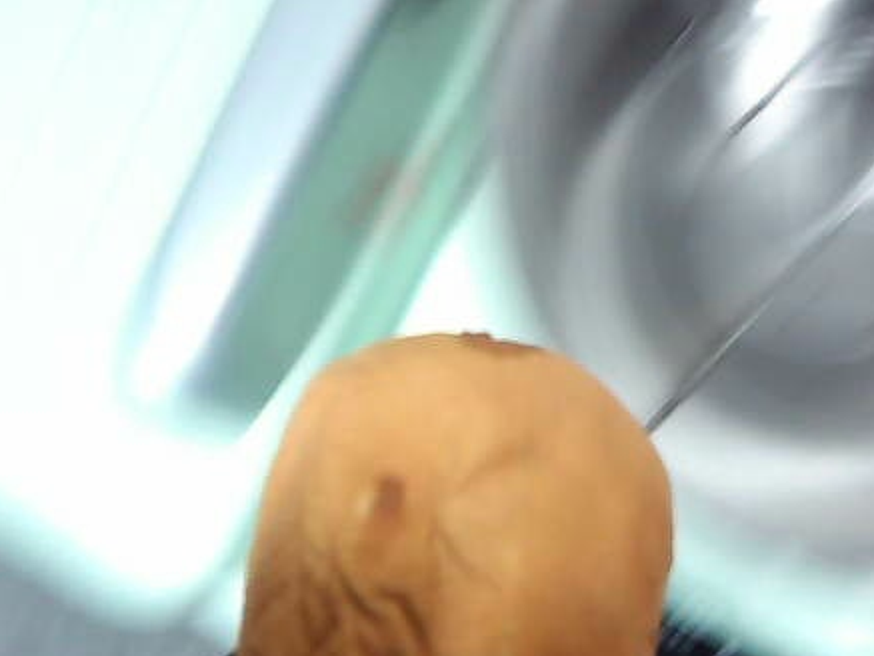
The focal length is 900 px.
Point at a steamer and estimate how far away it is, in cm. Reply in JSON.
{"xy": [807, 265], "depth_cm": 22.5}
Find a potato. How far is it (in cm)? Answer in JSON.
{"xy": [453, 643], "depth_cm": 8.3}
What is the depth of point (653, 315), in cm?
23.1
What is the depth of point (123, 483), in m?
0.232
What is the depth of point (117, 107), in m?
0.226
